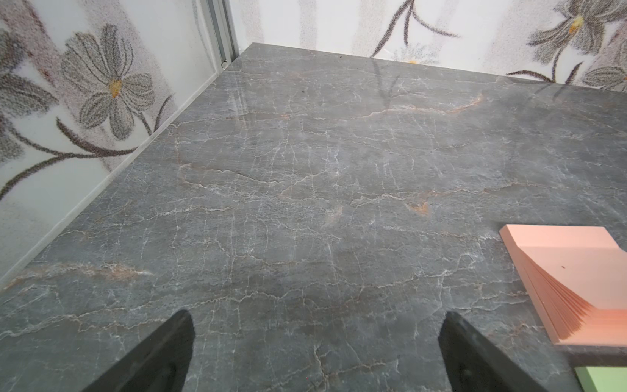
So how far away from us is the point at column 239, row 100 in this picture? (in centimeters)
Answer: 31.5
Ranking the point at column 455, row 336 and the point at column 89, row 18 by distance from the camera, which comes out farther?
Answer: point at column 89, row 18
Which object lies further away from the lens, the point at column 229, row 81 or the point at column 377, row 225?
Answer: point at column 229, row 81
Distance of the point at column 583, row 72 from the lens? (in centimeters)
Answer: 36.0
